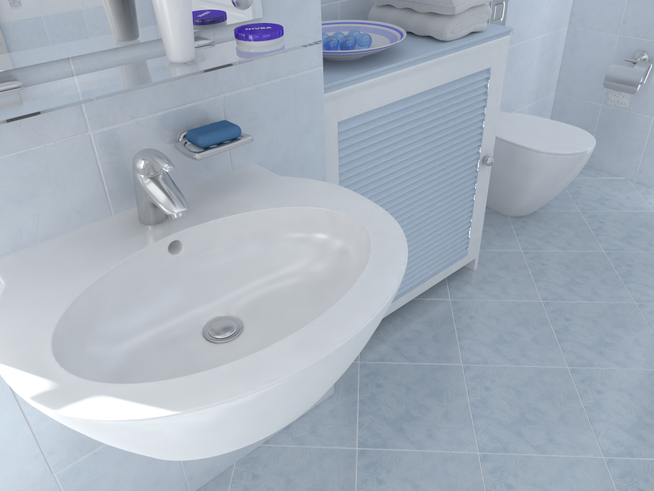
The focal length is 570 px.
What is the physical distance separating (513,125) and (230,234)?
6.06 ft

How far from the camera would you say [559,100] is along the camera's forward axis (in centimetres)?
297

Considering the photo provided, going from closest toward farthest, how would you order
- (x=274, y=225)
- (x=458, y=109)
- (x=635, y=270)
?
(x=274, y=225), (x=458, y=109), (x=635, y=270)

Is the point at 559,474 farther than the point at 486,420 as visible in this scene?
No

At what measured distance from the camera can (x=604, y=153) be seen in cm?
290

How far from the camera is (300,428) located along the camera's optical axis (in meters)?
1.64

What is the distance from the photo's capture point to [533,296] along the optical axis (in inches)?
82.9

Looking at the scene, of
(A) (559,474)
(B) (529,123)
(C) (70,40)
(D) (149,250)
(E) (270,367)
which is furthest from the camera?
(B) (529,123)

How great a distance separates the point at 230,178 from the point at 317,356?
0.53 metres

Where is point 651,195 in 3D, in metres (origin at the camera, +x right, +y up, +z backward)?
(1.55, 0.24, -2.72)

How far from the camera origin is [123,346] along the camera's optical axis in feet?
2.89

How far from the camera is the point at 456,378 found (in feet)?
5.86

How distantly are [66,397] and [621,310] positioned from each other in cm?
193

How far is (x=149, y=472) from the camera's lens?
1.34 metres

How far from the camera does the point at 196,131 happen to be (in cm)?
100

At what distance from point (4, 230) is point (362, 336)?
594 mm

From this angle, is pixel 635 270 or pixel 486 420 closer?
pixel 486 420

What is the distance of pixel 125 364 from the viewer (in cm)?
86

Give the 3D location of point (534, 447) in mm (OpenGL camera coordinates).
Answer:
(572, -558, -1564)

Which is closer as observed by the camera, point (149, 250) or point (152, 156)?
point (152, 156)

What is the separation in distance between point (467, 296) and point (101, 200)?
58.4 inches

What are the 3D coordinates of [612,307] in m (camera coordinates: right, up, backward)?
(1.03, -0.22, -2.04)

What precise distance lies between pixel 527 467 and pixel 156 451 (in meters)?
1.13
